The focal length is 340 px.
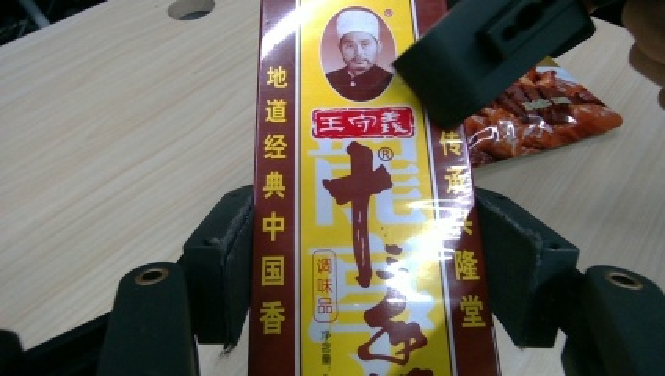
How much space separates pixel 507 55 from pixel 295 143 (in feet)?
0.171

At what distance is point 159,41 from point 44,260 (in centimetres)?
22.0

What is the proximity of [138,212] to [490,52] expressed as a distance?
0.737ft

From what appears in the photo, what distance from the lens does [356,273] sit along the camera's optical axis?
0.240 feet

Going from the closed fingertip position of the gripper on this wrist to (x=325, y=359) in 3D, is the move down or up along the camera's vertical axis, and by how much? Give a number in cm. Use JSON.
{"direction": "down", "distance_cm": 2.7}

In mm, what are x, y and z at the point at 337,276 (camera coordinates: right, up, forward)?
(1, -19, 73)

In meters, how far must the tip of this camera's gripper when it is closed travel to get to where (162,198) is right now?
0.170

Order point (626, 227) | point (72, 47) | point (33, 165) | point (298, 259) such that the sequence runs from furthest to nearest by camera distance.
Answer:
1. point (72, 47)
2. point (33, 165)
3. point (626, 227)
4. point (298, 259)

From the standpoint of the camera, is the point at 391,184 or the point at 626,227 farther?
the point at 626,227

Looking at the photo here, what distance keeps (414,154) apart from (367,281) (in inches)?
1.25

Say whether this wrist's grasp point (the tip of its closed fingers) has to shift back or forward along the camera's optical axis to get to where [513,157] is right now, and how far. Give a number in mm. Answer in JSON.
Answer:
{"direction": "forward", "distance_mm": 121}

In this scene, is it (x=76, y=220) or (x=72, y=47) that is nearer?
(x=76, y=220)

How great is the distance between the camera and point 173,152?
0.250m

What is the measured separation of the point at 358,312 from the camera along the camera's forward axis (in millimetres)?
71

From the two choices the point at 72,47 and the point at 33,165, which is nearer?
the point at 33,165

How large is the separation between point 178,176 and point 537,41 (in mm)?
225

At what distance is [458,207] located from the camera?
0.079 m

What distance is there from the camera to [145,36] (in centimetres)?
33.0

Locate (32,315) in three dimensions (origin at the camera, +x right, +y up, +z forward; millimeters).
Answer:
(-168, -71, 189)

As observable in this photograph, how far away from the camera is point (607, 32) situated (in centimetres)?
31.1

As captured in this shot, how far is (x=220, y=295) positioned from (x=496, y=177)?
21.4cm

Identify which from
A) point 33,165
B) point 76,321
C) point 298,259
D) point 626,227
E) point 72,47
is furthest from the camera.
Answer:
point 72,47

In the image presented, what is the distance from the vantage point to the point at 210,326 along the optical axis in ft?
0.208

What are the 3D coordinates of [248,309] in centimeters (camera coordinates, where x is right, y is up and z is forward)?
(-1.8, -2.6, 7.3)

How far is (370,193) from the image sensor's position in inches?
3.08

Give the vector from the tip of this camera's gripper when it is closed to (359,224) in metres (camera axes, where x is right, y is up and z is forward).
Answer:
(-0.003, -0.001, -0.037)

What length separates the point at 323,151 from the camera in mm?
81
